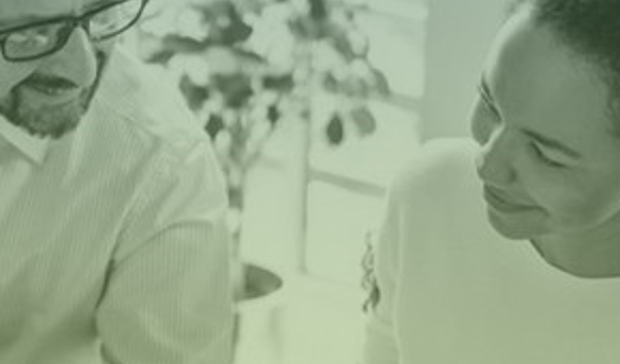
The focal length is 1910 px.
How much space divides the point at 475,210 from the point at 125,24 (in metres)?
0.38

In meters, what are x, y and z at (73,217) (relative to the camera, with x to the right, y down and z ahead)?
(-0.23, 0.03, 1.89)

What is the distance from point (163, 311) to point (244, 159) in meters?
0.17

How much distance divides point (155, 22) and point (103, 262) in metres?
0.25

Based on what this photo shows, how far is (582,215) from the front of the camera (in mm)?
1623

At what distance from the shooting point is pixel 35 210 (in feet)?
6.22

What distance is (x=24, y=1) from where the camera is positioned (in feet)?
5.86

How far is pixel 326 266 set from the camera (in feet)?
6.00

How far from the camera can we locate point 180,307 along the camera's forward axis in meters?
1.86

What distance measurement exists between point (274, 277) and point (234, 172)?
0.36ft

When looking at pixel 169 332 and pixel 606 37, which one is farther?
pixel 169 332

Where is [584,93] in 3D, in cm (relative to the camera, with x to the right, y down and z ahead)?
(22, -7, 154)

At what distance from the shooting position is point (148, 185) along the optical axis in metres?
1.87

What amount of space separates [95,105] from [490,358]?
46 cm

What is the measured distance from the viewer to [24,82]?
1.85 meters

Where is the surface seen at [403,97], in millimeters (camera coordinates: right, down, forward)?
(83, -75, 1715)

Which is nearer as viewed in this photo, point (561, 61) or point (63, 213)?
point (561, 61)

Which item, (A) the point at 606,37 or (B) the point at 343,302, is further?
(B) the point at 343,302

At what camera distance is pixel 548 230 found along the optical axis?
1661mm

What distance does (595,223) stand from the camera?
1628 millimetres

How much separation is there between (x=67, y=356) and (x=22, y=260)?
11 centimetres
